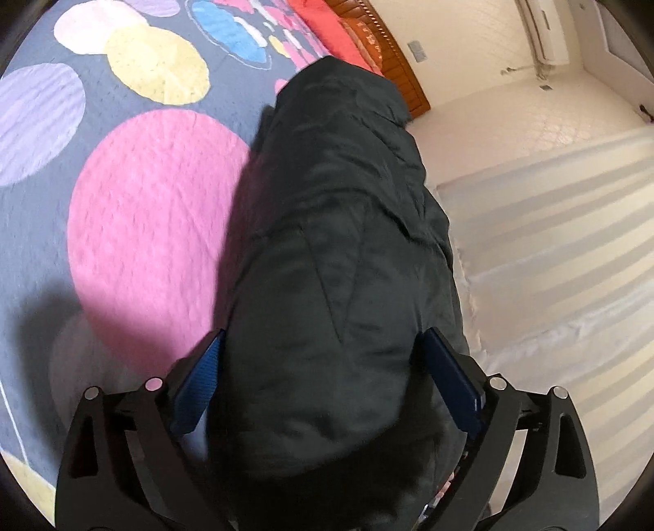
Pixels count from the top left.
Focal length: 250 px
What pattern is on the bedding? colourful round spots
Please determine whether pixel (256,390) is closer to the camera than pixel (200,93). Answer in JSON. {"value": true}
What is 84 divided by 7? It is 12
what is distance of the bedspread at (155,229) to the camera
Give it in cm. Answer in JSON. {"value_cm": 9.8}
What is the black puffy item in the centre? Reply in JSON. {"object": "jacket"}
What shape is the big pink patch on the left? The big pink patch is round.
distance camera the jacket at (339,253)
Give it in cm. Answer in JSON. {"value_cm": 10.2}
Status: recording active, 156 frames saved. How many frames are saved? 156 frames
